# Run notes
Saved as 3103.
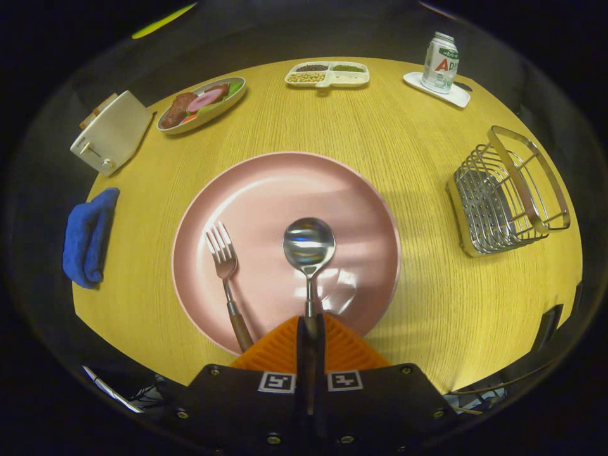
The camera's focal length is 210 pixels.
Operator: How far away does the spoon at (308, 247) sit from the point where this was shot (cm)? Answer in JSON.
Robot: {"value_cm": 15.9}
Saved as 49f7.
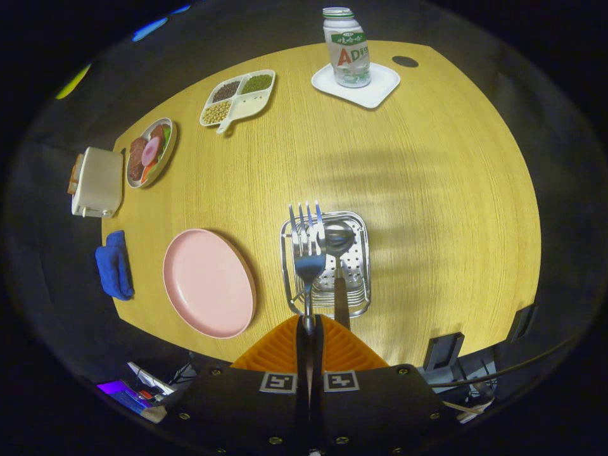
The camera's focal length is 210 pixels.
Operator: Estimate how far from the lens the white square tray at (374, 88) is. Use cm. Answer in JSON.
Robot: {"value_cm": 25.8}
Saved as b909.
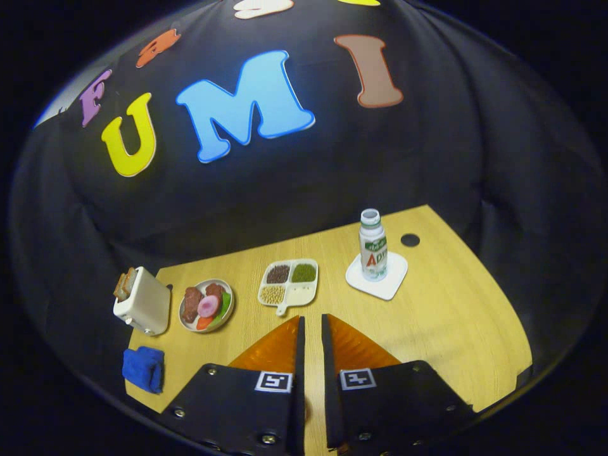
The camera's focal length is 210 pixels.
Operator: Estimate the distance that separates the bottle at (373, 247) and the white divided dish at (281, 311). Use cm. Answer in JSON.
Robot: {"value_cm": 25.5}
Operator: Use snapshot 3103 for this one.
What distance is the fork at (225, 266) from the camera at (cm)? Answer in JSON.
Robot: {"value_cm": 16.7}
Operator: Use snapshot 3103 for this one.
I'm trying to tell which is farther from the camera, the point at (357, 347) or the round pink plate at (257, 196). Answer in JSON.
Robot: {"value": "round pink plate at (257, 196)"}
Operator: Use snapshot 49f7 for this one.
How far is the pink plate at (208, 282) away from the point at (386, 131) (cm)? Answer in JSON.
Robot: {"value_cm": 39.1}
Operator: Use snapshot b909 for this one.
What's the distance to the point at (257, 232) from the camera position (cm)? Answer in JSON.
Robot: {"value_cm": 68.3}
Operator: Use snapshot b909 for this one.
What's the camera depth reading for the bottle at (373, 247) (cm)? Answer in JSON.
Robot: {"value_cm": 37.2}
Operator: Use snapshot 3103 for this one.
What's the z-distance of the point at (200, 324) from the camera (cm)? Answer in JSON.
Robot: {"value_cm": 13.1}
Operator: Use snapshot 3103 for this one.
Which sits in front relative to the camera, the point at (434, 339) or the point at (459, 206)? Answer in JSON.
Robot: {"value": "point at (434, 339)"}
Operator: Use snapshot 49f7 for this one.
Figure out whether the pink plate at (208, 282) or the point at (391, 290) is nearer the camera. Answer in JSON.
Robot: {"value": "point at (391, 290)"}
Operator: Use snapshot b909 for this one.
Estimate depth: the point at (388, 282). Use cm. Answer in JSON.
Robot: {"value_cm": 42.4}
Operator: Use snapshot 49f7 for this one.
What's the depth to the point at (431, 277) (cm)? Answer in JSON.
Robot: {"value_cm": 22.7}
